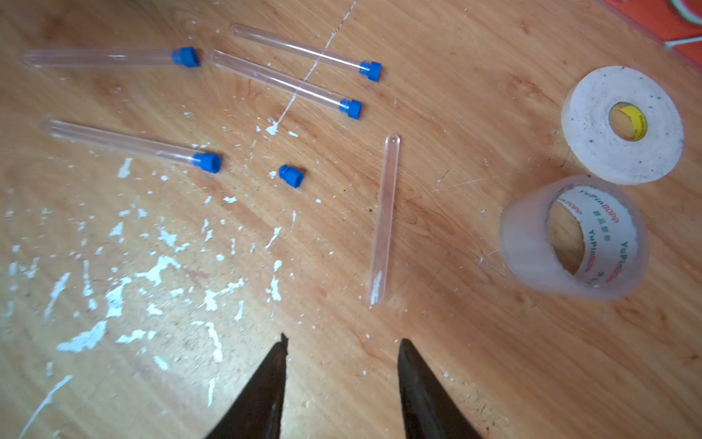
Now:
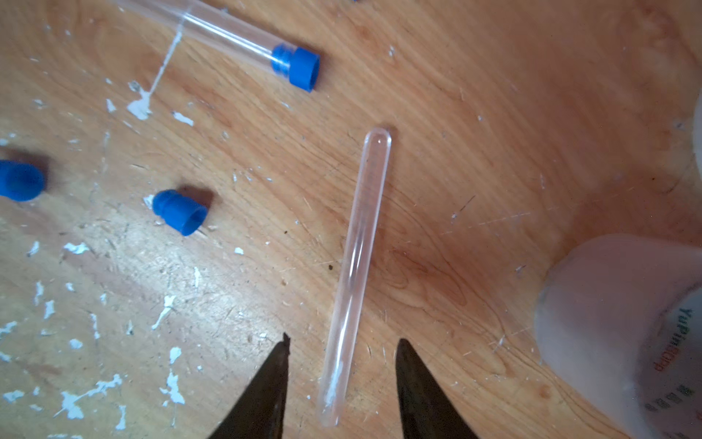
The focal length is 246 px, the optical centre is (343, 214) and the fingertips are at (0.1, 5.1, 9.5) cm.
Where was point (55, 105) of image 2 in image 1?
[232, 129]
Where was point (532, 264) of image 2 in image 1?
[491, 208]
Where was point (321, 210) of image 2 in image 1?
[364, 178]
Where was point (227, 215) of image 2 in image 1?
[312, 181]
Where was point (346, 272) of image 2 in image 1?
[379, 213]
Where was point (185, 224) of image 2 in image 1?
[296, 179]
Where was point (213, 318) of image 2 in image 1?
[302, 241]
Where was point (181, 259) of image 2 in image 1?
[286, 205]
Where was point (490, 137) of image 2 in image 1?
[452, 140]
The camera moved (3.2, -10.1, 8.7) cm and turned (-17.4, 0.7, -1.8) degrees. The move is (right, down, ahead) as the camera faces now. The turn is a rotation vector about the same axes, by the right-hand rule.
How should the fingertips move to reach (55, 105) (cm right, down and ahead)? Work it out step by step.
Match in image 1: (232, 129)
Lens distortion: small
Corrected for the turn = (232, 129) rotated by (17.4, -0.7, 1.8) degrees = (213, 27)
Parallax in x = 213 − 55 = 158 px
Pixels from centre = 213 − 343 = -130 px
Depth = (focal length × move right − pixels from centre × move ahead) ÷ parallax = (246 × 3.2 − (-130) × 8.7) ÷ 158 = (787.2 − (-1131)) ÷ 158 = 1918.2 ÷ 158 = 12.1 cm
Right of the camera ≈ -14.2 cm
Down from the camera ≈ -5.0 cm
Offset = (right, down, depth) − fingertips = (-14.2, -5.0, 12.1) − (0.1, 5.1, 9.5) = (-14.3, -10.1, 2.6) cm
Between the fingers? no
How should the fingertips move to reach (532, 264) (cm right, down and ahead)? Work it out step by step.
Match in image 1: (491, 208)
Lens distortion: small
Corrected for the turn = (491, 208) rotated by (17.4, -0.7, 1.8) degrees = (496, 136)
Parallax in y = 136 − 264 = -128 px
Pixels from centre = 136 − 214 = -78 px
Depth = (focal length × move down − pixels from centre × move ahead) ÷ parallax = (246 × (-10.1) − (-78) × 8.7) ÷ (-128) = (-2484.6 − (-678.6)) ÷ (-128) = -1806 ÷ (-128) = 14.1 cm
Right of the camera ≈ 10.9 cm
Down from the camera ≈ 2.7 cm
Offset = (right, down, depth) − fingertips = (10.9, 2.7, 14.1) − (0.1, 5.1, 9.5) = (10.8, -2.4, 4.6) cm
Between the fingers? no
